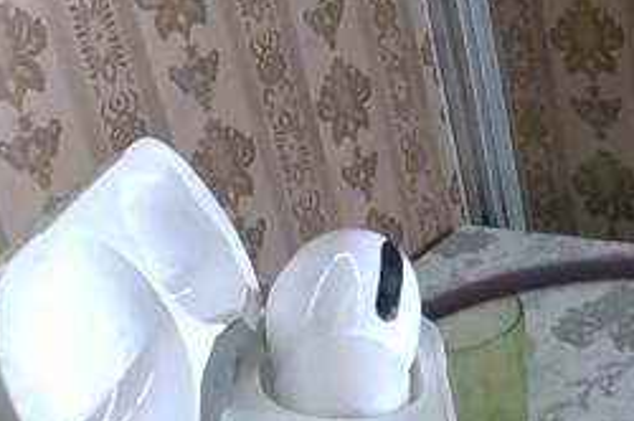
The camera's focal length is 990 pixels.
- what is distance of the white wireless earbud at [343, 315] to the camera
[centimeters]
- 9.1 cm
